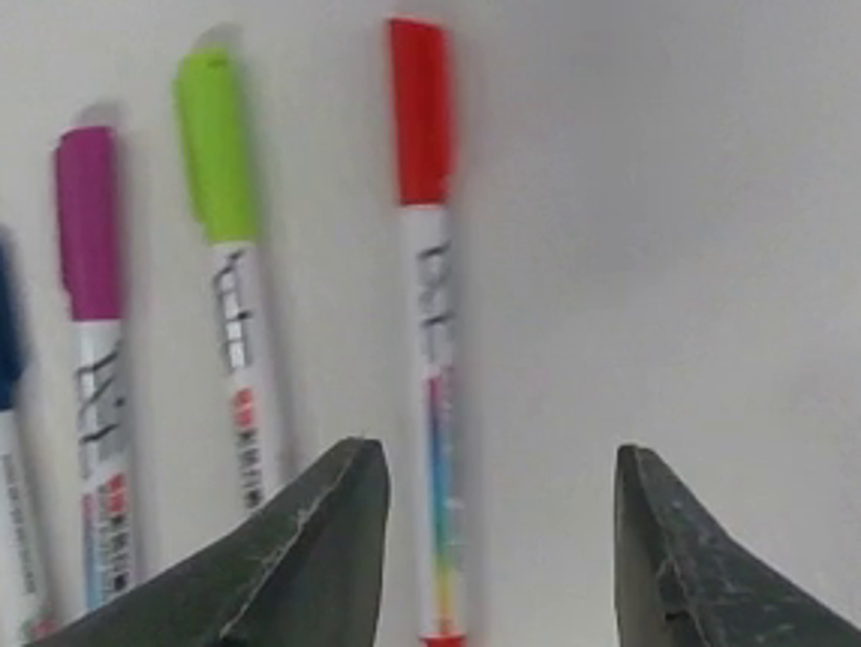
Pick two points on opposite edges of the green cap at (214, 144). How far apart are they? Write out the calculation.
Actual size ≈ 4.1 cm
Endpoints: (201, 49), (229, 240)
Size in pixels = √((229 − 201)² + (240 − 49)²) = 193 px
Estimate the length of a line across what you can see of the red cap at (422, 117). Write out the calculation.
Actual size ≈ 3.8 cm
Endpoints: (416, 23), (429, 203)
Size in pixels = √((429 − 416)² + (203 − 23)²) = 180 px
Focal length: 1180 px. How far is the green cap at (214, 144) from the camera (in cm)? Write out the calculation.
Depth = focal length × actual size ÷ size in pixels = 1180 × 4.1 ÷ 193 = 25.1 cm
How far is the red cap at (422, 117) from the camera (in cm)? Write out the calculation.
Depth = focal length × actual size ÷ size in pixels = 1180 × 3.8 ÷ 180 = 24.9 cm
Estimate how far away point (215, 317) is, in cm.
26.0
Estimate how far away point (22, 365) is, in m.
0.26
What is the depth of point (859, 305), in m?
0.26
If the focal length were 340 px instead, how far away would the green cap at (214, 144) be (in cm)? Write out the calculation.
Depth = focal length × actual size ÷ size in pixels = 340 × 4.1 ÷ 193 = 7.2 cm
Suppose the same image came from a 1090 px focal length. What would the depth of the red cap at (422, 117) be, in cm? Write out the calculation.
Depth = focal length × actual size ÷ size in pixels = 1090 × 3.8 ÷ 180 = 23.0 cm
